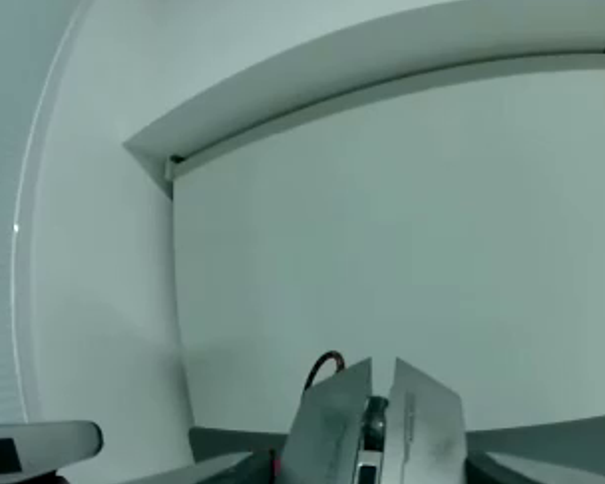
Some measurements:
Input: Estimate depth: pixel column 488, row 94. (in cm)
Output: Maybe 57.4 cm.
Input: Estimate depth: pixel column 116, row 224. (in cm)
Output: Maybe 81.2 cm.
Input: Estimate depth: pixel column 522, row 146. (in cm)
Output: Maybe 51.7 cm.
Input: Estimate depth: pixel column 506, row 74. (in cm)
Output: Maybe 56.4 cm.
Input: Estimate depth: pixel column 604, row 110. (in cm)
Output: Maybe 44.6 cm.
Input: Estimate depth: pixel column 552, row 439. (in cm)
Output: Maybe 24.3 cm.
